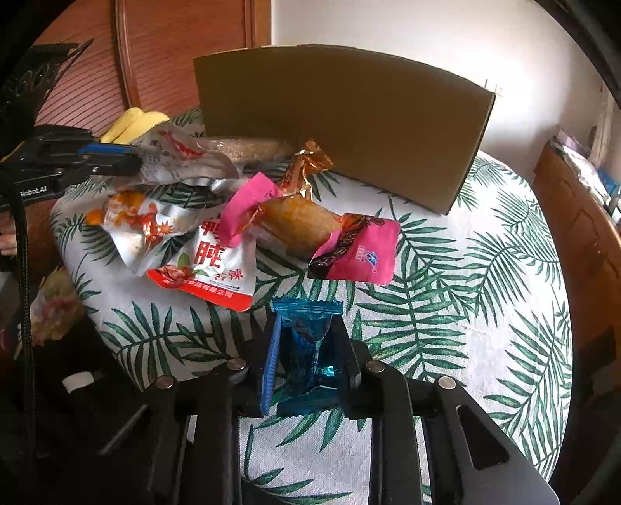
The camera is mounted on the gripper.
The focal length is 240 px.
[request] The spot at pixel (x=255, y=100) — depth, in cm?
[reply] Close to 19.7 cm.
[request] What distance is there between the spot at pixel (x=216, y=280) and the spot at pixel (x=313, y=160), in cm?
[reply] That's roughly 12.5 cm.
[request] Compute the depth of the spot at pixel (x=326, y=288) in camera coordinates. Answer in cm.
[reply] 14.5 cm or so.
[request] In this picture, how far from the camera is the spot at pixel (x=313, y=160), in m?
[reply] I'd estimate 0.189 m.
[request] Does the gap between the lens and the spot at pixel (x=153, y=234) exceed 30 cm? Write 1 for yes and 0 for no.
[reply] 0
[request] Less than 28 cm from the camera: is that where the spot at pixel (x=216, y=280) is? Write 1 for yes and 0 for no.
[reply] 1
